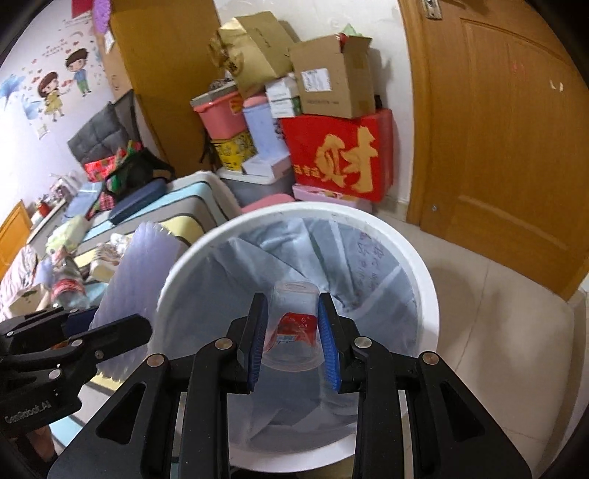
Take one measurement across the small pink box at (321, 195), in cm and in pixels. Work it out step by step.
Physical size ≈ 33.9 cm
Edge pixels: (292, 190), (372, 205)
Size in the image = √((372 - 292)² + (205 - 190)²) = 81 px
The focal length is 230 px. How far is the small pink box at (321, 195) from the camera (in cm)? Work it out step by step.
Depth = focal length · physical size / size in the image = 230 · 33.9 / 81 = 96.3 cm
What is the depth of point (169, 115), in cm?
83.5
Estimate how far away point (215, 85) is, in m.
0.84
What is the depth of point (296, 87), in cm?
64.7
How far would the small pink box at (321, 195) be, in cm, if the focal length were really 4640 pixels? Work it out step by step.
Depth = focal length · physical size / size in the image = 4640 · 33.9 / 81 = 1941.9 cm
